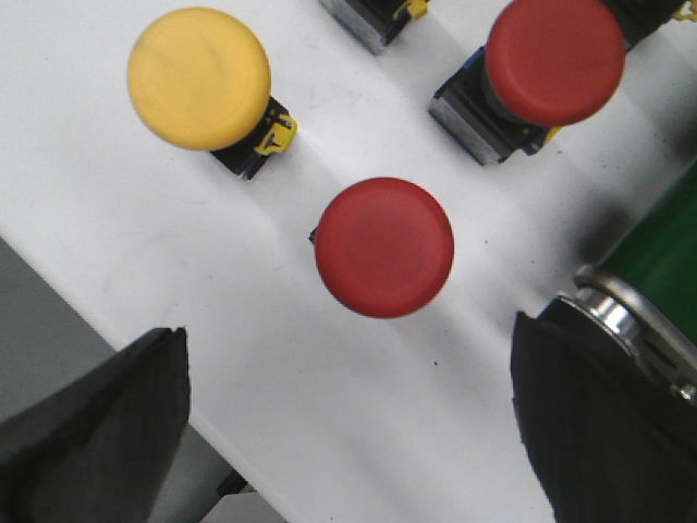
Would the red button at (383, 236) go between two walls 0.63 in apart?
No
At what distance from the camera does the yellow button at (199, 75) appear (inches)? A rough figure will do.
Approximately 6 in.
